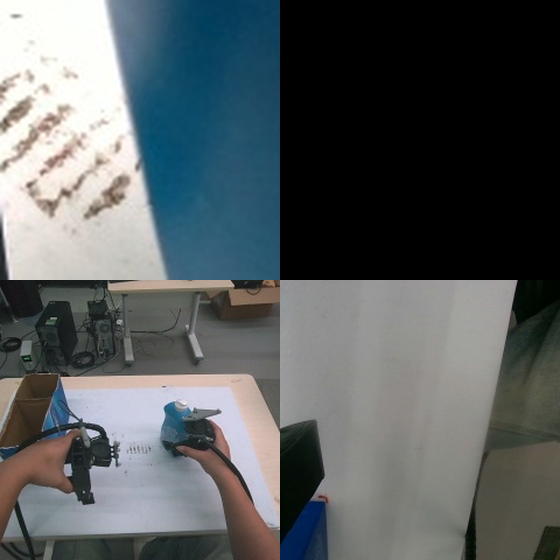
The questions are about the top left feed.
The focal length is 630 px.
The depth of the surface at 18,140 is 200 millimetres.
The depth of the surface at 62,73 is 213 millimetres.
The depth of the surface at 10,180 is 191 millimetres.
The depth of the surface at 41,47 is 222 millimetres.
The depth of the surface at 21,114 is 206 millimetres.
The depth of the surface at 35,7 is 234 millimetres.
